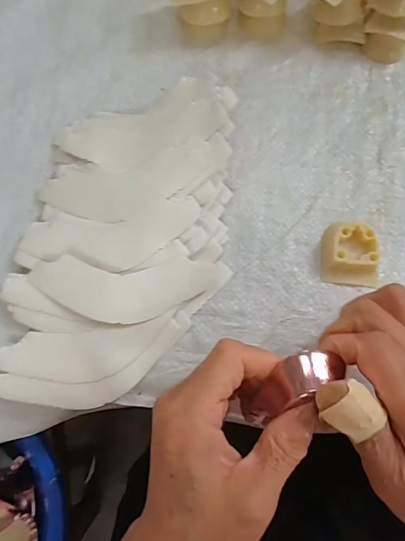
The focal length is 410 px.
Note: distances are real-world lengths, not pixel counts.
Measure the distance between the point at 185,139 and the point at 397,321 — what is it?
171 mm

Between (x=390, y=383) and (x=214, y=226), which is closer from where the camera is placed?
(x=390, y=383)

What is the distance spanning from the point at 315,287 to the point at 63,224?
0.178 meters

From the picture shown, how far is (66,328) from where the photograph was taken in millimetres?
265

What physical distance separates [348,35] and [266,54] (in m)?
0.066

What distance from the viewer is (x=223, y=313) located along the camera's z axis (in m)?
0.276

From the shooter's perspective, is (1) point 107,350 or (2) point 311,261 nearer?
(1) point 107,350

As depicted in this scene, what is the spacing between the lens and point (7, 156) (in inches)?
11.97

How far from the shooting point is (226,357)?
190 mm

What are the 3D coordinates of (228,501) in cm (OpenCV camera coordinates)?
(1.1, 9.8, 17.5)

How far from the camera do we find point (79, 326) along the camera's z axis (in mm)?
265

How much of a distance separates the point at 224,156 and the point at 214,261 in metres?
0.070

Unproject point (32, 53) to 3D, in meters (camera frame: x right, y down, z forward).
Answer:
(-0.136, -0.173, 0.331)

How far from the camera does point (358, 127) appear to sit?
31.5cm

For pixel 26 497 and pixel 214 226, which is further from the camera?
pixel 26 497

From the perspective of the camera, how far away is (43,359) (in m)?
0.262

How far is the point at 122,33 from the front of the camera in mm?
339

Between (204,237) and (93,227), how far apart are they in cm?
7.5

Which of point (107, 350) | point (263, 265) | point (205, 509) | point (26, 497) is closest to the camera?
point (205, 509)

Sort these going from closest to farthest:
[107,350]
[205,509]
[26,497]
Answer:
[205,509] → [107,350] → [26,497]

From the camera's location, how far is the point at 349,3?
12.33 inches

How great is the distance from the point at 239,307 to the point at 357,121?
172 mm

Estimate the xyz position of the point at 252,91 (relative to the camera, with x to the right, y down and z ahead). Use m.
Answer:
(0.039, -0.141, 0.325)
